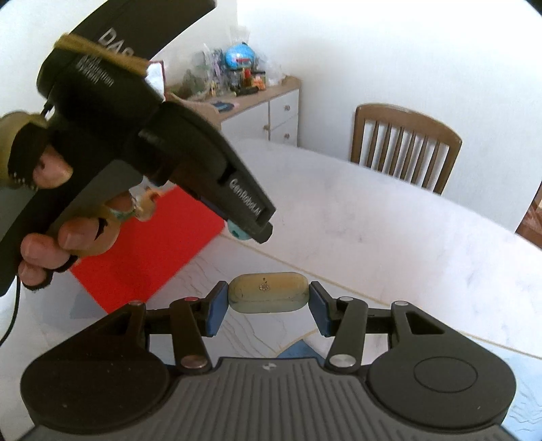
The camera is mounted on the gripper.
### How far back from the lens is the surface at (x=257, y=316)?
26 cm

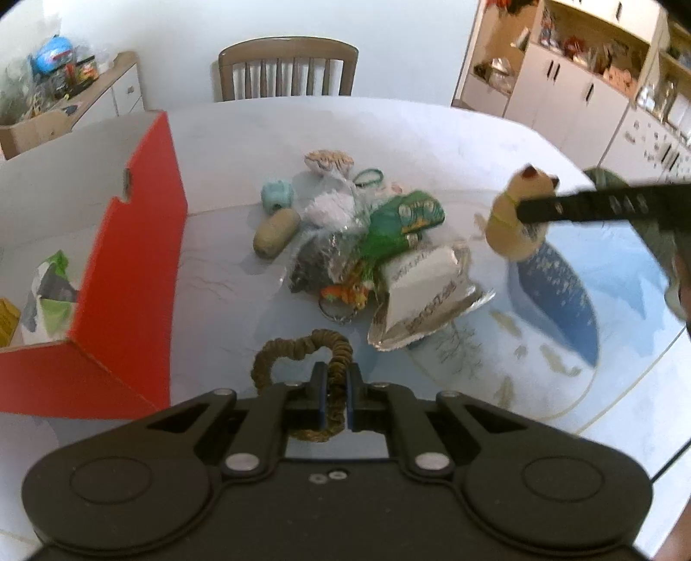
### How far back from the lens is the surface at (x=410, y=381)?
20 cm

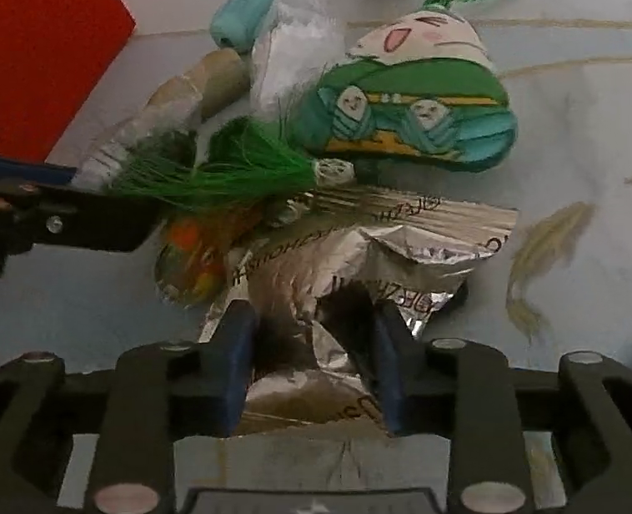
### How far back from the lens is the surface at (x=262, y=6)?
28 cm

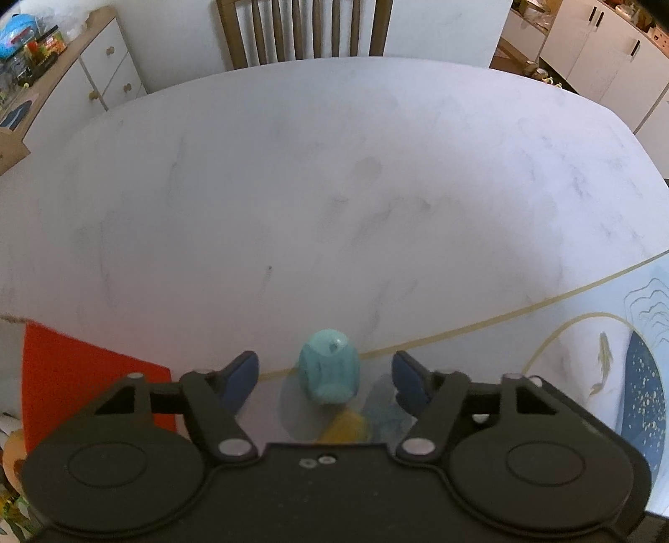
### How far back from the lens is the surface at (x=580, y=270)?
18 cm

